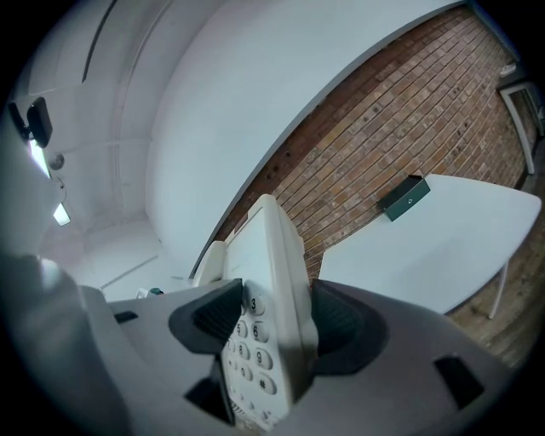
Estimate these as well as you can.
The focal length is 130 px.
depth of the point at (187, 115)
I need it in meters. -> Maybe 0.810 m.
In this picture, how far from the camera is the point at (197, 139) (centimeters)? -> 83.0 cm, roughly.
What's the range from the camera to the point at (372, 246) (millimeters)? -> About 503 mm from the camera.
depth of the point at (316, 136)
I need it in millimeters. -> About 644 mm.
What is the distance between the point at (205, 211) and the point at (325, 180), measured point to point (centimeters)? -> 97.4 cm or so.
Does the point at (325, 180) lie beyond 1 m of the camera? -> no
